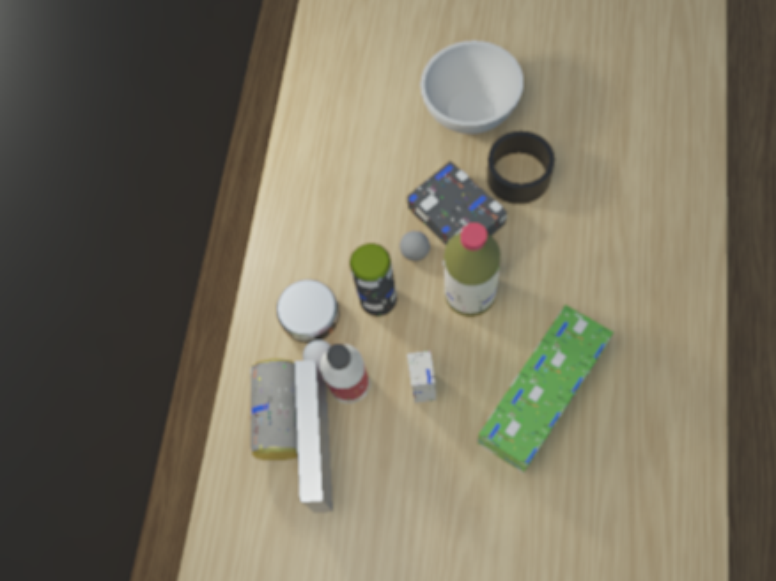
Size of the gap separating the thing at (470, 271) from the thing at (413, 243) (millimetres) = 43
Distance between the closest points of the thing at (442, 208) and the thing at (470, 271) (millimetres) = 15
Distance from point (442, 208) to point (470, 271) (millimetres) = 175
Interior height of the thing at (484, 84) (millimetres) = 68
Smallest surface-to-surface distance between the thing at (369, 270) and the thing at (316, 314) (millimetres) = 29
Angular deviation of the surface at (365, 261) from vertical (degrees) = 90
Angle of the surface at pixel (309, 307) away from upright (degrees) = 90
